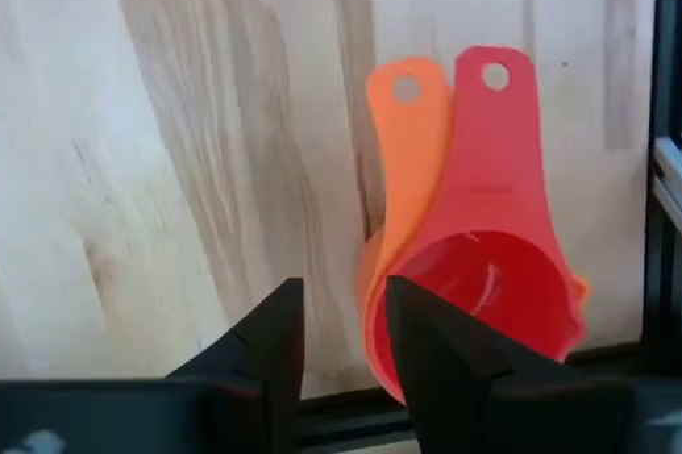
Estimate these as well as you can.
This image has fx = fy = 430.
> Which way, and how far, should the hand shift sideways to be centered on the red cup located at x=479, y=290? Use a full sentence.
Lining my fingers up with the red cup located at x=479, y=290 takes a sideways move of 2.7 in right.
> Give the along-axis distance from the fingertip plane to the red cup located at x=479, y=290. Use a full sentence.
The red cup located at x=479, y=290 lies ahead of the gripper tips, along the gripper axis, by 2.8 in.
